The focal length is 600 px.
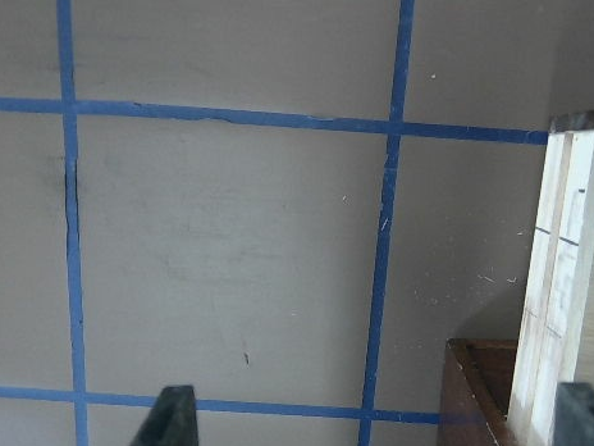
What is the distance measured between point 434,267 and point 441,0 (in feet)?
0.635

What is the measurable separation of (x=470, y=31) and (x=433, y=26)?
0.087 feet

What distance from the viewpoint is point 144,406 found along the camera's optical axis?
0.498m

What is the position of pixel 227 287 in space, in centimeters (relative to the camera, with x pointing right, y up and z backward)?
(-5.4, -5.1, -47.1)

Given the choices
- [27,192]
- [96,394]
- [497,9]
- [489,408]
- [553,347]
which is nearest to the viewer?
[553,347]

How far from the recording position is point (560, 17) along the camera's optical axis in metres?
0.414

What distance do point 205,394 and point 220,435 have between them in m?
0.039

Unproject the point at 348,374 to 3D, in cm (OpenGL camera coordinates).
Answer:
(4.2, -12.4, -48.2)

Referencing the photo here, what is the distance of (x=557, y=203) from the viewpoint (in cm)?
31.5

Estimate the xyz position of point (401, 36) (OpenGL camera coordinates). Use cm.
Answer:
(7.4, 13.1, -42.3)

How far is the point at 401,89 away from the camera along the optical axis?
43.1 cm

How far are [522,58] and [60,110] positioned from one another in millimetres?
335

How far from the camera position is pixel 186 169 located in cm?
45.3

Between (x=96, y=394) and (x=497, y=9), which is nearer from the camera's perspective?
(x=497, y=9)

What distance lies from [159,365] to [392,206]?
227 mm

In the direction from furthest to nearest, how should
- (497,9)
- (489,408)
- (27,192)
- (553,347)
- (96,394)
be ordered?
(96,394) → (27,192) → (497,9) → (489,408) → (553,347)

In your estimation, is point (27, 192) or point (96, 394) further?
point (96, 394)

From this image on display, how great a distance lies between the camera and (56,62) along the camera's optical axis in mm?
441

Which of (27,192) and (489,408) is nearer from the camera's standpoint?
(489,408)

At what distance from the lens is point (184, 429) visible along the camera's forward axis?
0.133 m

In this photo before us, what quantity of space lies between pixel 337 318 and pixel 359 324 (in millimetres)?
18

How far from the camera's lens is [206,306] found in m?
0.476

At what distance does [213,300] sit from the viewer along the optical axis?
1.556 ft
